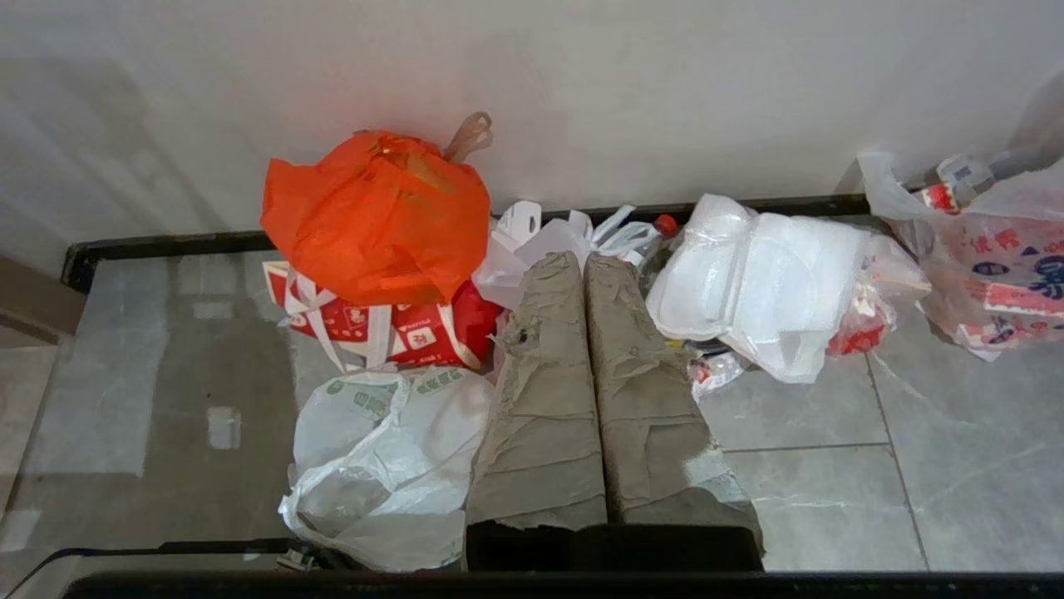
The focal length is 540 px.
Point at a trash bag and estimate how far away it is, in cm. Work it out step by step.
Location: (375, 452)
Opposite edges: (363, 560), (400, 372)
Size in the image = sqrt((400 - 363)^2 + (560 - 372)^2) = 192 px
Physical size: about 18.4 cm
Distance = focal length * physical size / size in the image = 540 * 18.4 / 192 = 51.8 cm
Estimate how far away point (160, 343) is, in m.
0.82
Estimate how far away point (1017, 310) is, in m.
0.68
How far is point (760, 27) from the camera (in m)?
0.54
